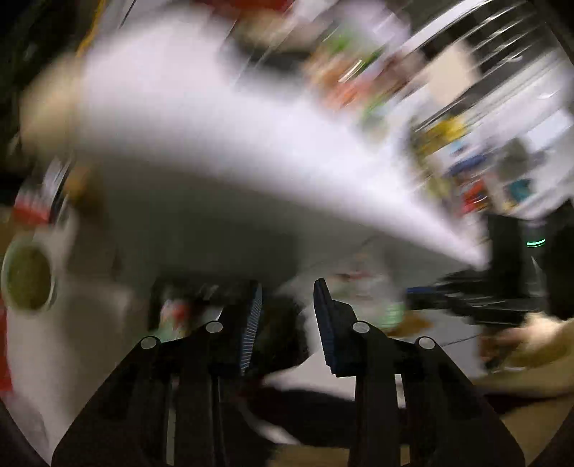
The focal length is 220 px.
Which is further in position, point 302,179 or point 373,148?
point 373,148

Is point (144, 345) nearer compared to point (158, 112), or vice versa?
point (144, 345)

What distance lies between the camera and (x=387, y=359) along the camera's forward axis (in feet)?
0.199

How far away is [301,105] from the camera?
233 mm

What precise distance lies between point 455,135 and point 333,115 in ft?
2.438

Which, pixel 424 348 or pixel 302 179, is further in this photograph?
pixel 302 179

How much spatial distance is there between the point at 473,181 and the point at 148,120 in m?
1.409

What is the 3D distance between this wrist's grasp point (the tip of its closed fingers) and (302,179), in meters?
0.097

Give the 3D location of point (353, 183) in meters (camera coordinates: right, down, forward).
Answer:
(0.068, -0.052, 0.218)

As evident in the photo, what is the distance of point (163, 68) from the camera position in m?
0.134

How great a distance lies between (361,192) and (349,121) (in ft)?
0.509

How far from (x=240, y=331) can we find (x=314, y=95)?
1.025 ft

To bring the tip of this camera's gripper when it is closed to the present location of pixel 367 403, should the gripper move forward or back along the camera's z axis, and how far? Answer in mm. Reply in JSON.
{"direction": "back", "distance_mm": 85}

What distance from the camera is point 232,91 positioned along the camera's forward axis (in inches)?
6.69

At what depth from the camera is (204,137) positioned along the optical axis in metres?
0.132

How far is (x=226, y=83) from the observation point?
0.170 m

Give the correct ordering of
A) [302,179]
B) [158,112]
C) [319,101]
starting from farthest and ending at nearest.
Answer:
[319,101] → [302,179] → [158,112]

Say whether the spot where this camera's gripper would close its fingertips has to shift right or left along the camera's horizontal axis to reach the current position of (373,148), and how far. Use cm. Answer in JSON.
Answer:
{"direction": "right", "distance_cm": 13.5}

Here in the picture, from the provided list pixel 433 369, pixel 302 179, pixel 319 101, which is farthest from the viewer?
pixel 319 101

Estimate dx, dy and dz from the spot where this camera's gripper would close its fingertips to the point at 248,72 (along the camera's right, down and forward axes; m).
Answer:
(-0.046, -0.223, 0.075)

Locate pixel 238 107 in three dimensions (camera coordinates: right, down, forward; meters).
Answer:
(-0.043, -0.107, 0.164)

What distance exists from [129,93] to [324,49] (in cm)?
31.4

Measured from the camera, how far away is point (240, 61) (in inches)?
8.22

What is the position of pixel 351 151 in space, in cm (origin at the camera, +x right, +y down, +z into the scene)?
(7.8, -10.0, 25.2)

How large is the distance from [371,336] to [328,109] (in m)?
0.299

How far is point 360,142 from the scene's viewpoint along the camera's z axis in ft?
0.945

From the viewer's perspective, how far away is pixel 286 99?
21.9cm
